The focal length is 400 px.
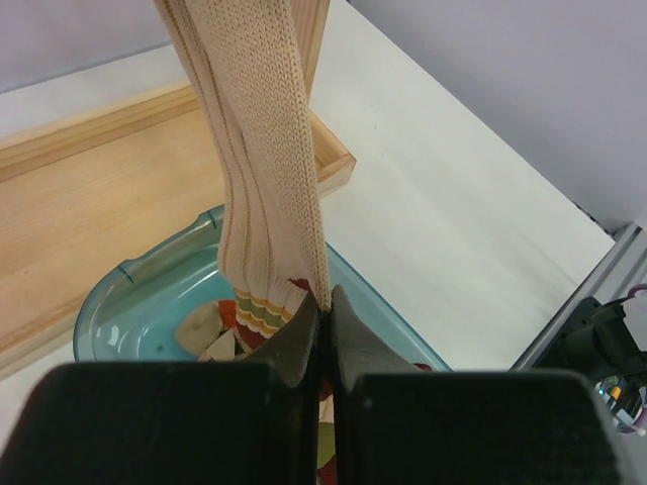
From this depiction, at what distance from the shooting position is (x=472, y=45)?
715 millimetres

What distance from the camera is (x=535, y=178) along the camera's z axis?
673 millimetres

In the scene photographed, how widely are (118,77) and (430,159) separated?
49.4 centimetres

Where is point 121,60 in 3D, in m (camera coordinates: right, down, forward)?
(-0.321, -0.284, 0.605)

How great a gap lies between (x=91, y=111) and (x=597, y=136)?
29.62 inches

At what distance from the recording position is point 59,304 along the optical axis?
41.6cm

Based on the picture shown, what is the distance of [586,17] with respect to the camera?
573 millimetres

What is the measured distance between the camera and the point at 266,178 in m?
0.11

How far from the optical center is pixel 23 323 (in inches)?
15.75

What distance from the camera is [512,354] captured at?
50.8 cm

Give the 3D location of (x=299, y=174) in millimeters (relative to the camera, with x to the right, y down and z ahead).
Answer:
(-8, -19, 105)

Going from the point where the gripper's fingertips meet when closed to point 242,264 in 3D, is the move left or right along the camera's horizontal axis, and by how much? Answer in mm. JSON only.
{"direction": "left", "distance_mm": 31}

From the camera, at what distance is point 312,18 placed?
0.42m

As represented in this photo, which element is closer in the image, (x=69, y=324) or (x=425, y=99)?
(x=69, y=324)

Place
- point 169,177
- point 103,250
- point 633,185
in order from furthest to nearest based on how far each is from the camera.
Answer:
point 633,185
point 169,177
point 103,250

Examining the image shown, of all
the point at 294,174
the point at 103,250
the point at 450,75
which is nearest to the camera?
the point at 294,174

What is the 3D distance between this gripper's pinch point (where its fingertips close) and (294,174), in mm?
57

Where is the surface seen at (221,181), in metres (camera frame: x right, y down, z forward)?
(-0.144, -0.084, 0.531)

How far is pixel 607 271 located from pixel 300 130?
0.67 m

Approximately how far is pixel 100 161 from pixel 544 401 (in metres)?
0.58

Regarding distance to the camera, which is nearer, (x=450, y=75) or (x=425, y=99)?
(x=425, y=99)

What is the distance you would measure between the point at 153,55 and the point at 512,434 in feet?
2.41

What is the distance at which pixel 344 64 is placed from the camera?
2.335 feet

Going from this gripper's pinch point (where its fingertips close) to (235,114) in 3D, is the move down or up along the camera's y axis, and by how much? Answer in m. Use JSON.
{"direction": "up", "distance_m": 0.054}

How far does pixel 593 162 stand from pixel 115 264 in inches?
29.30

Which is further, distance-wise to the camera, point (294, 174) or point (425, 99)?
point (425, 99)

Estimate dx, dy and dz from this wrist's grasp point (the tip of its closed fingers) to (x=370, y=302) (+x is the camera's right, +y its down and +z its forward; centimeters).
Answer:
(4.4, 4.2, 26.0)
